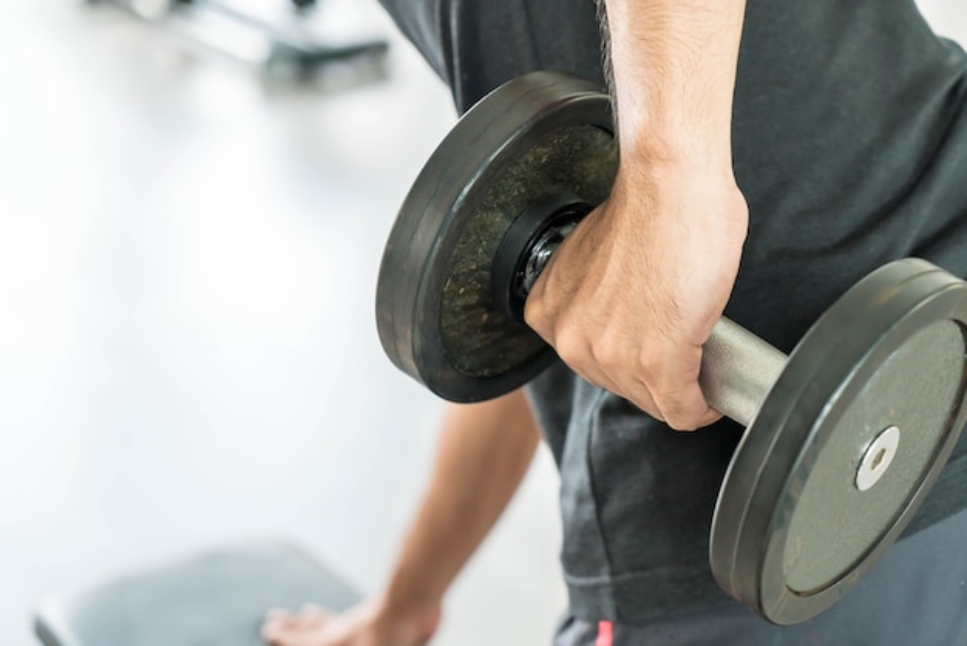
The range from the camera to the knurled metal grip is 861 millimeters.
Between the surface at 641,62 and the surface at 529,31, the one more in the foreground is the surface at 641,62.
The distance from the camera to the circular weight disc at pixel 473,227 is 933 millimeters.
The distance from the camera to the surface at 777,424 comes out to 805 millimeters.
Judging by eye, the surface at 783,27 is 965 millimeters from the camera.
